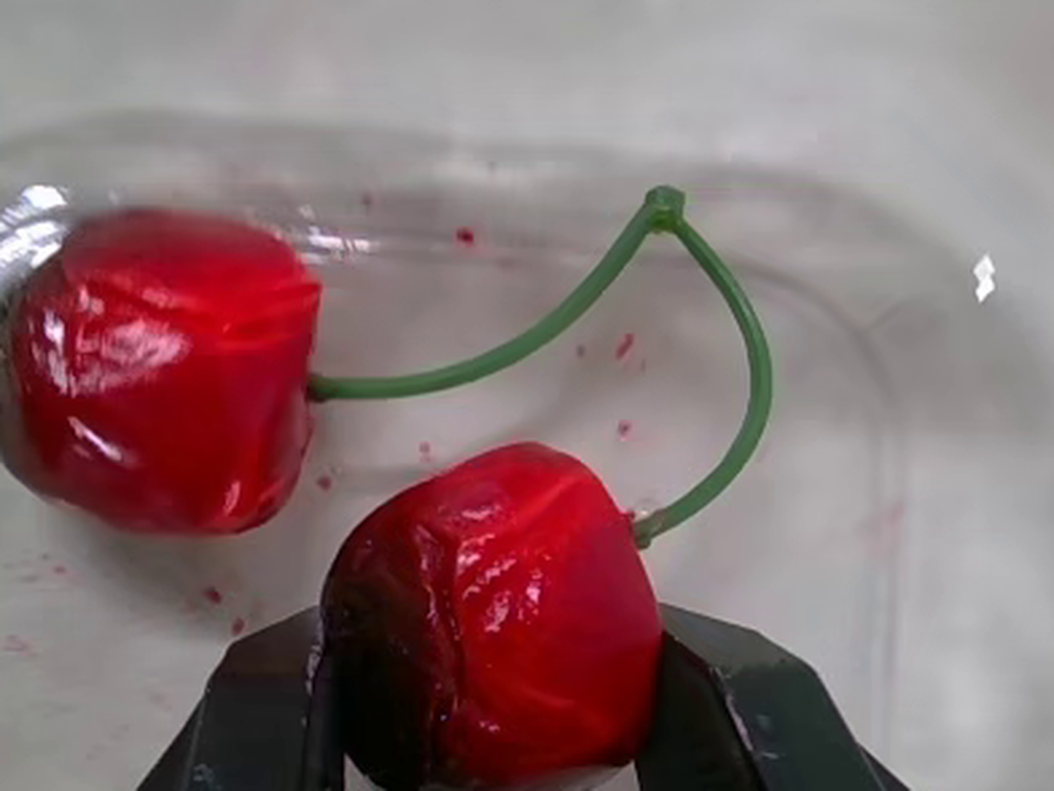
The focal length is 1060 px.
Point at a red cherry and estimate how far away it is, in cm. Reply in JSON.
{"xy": [490, 622], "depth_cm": 8.1}
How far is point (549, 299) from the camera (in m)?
0.110
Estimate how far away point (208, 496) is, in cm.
9.4
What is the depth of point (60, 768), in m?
0.106
